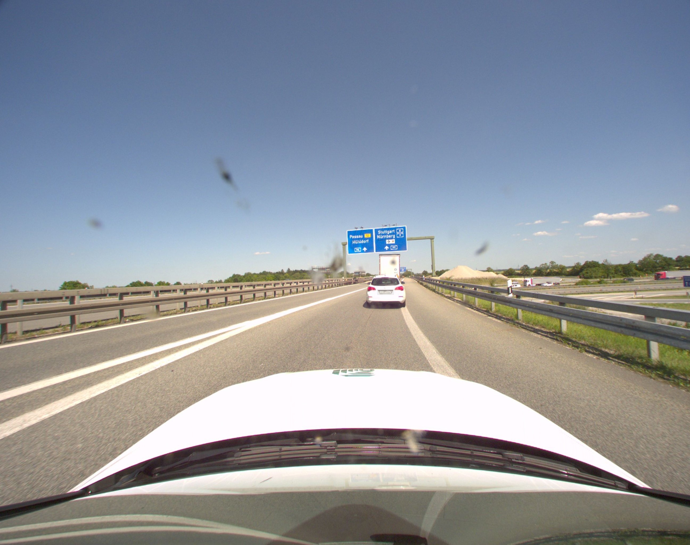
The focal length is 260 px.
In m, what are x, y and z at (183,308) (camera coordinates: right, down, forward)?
(-8.88, 1.97, 13.73)

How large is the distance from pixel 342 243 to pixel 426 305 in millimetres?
32856

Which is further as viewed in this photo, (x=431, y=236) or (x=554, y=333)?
(x=431, y=236)

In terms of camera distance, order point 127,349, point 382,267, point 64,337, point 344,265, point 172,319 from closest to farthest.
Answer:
point 127,349
point 64,337
point 172,319
point 382,267
point 344,265

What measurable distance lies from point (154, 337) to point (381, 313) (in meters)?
6.97

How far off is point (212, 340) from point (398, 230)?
3888cm

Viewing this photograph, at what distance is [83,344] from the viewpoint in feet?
19.0

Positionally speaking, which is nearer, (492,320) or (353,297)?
(492,320)

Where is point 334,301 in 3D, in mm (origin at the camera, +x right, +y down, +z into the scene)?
(-863, 1719, 14694)

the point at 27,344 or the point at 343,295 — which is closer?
the point at 27,344

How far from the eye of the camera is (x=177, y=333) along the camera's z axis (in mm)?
6786

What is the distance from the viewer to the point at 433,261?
1623 inches

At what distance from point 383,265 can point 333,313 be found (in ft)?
74.0

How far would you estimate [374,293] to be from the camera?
10.7 meters

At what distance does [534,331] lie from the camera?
688cm

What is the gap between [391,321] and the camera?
8.36m

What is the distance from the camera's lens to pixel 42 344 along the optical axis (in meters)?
5.84

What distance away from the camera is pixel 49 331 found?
8.19 metres

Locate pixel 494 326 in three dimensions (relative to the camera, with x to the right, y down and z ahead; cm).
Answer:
(410, 157, 732)

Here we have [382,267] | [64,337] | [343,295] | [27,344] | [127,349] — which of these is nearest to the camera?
[127,349]

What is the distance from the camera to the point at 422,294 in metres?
19.2

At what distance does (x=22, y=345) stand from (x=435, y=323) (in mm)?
10185

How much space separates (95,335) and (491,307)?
12.9 metres
